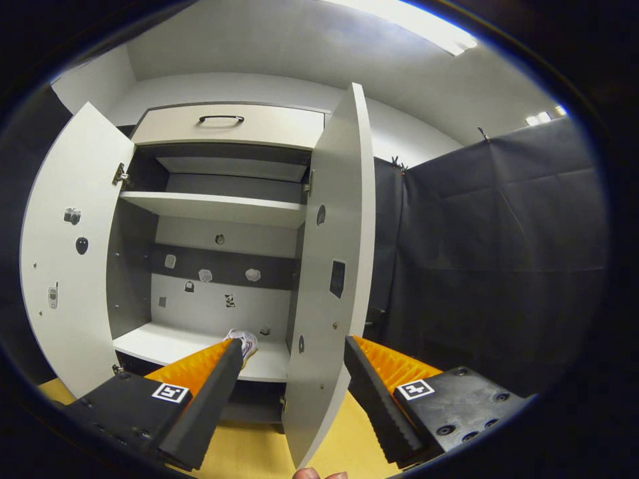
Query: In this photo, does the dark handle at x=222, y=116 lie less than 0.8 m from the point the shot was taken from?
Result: yes
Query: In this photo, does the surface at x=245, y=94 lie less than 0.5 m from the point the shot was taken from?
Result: no
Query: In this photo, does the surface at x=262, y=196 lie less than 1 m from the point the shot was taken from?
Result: yes
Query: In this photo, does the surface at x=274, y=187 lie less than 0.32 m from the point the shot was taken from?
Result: no
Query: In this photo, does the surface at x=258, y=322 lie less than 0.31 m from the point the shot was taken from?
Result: no
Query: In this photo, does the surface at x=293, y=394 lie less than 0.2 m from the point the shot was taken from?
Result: no
